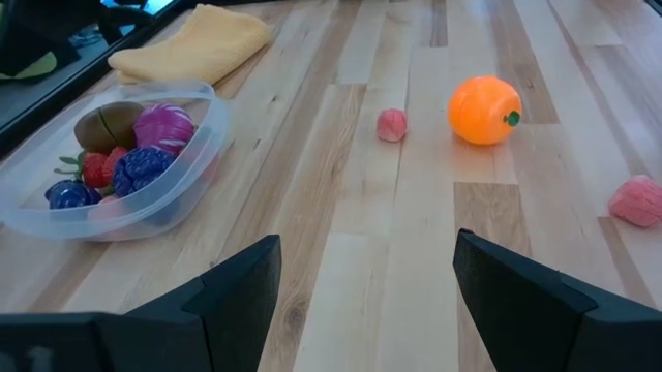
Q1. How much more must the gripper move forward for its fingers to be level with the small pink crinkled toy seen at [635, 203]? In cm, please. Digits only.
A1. 9.8

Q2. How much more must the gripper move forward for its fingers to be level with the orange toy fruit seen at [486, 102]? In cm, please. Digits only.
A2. 17.0

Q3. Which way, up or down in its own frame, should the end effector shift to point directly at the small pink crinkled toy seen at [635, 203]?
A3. down

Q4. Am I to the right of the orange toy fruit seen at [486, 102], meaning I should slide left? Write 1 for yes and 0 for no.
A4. 0

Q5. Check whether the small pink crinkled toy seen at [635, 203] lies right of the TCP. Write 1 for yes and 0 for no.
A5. 1

